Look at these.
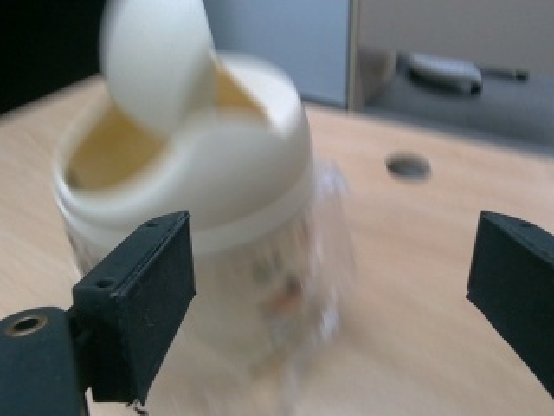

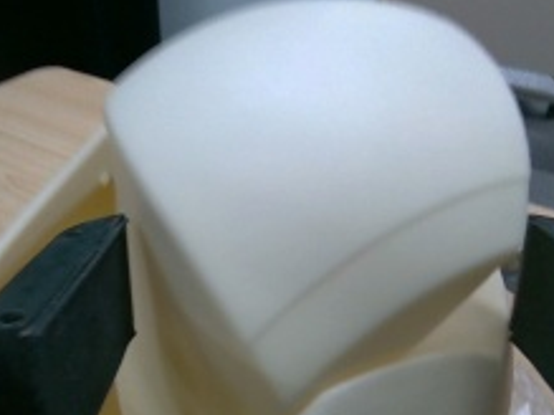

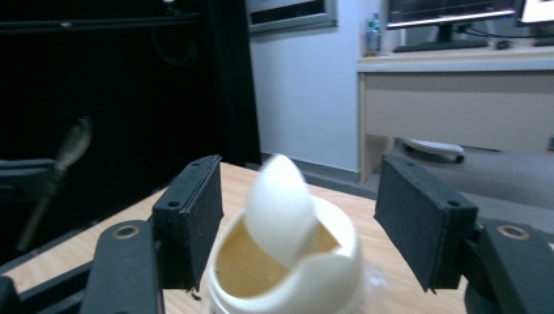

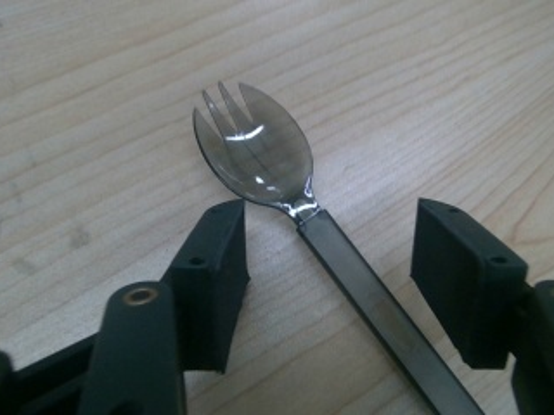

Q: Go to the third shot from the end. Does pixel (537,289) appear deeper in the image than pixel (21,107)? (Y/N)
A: N
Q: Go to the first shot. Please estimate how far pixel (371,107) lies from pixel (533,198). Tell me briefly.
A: 137.5cm or so.
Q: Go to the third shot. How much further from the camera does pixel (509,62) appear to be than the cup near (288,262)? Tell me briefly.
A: About 83.3cm further away.
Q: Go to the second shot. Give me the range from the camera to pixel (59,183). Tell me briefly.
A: 13.5cm from the camera.
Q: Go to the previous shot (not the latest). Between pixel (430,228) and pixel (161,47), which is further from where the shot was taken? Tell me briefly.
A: Probably pixel (161,47).
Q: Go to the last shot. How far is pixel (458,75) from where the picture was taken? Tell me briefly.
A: Pixel (458,75) sits about 14.7cm away.
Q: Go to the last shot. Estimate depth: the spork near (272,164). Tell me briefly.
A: Roughly 12.4cm from the viewpoint.
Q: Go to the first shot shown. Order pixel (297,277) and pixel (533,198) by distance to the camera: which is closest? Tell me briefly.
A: That would be pixel (297,277).
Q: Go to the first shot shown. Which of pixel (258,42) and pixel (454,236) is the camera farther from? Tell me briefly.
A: Pixel (258,42) is further away.
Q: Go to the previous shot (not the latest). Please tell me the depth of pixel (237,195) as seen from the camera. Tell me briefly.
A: About 62.8cm from the camera.
